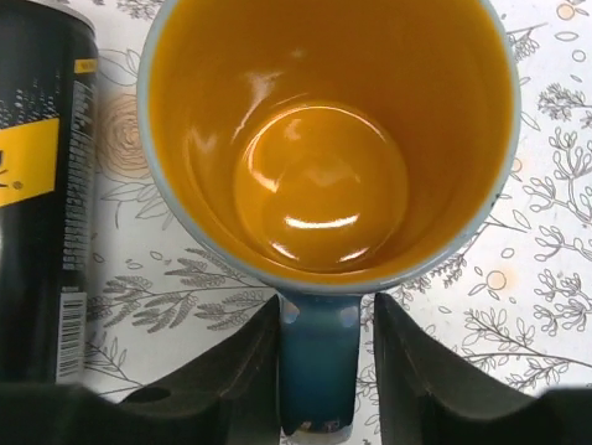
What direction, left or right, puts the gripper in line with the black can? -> Pretty sure it's left.
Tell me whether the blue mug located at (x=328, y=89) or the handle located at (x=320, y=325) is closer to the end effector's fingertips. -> Pretty sure it's the handle.
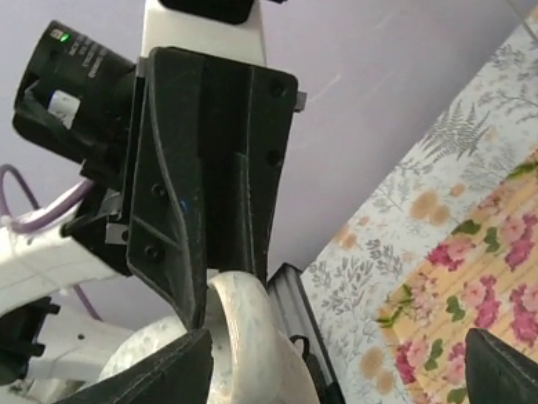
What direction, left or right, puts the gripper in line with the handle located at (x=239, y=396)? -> Pretty sure it's left.
